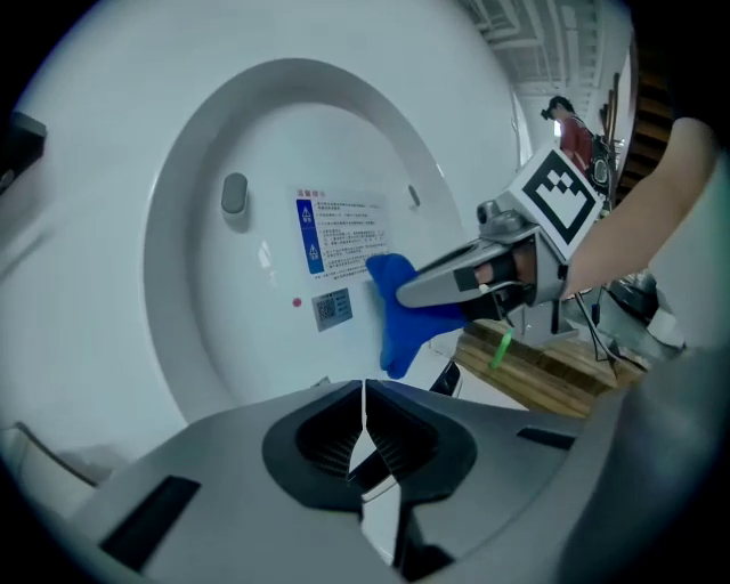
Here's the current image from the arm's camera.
**Does this frame include the cloth? True or false?**
true

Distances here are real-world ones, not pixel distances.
**What's the as-the-crow-flies distance from point (424, 229) to point (501, 203)?**
19.5 centimetres

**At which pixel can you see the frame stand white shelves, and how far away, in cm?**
No frame stand white shelves in view, so I can't say.

**Any lid in view? True or false?**
true

